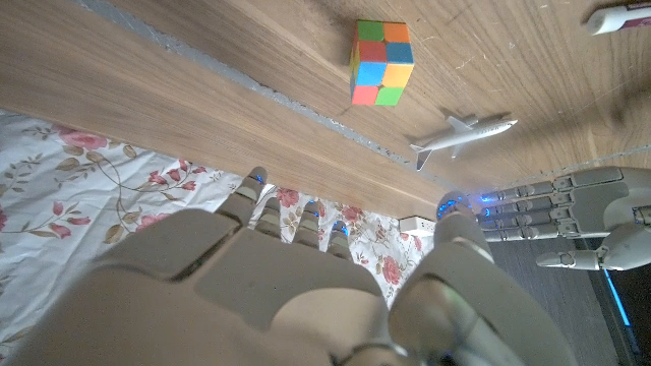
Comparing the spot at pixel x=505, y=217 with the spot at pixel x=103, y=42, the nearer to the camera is the spot at pixel x=103, y=42.
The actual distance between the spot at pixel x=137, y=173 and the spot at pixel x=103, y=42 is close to 0.232 meters.
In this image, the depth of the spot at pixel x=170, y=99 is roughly 0.303 meters.
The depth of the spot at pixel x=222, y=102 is 0.308 meters.
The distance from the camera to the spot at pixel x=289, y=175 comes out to 0.512 meters.
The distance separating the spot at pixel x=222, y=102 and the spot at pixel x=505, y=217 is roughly 0.476 meters.
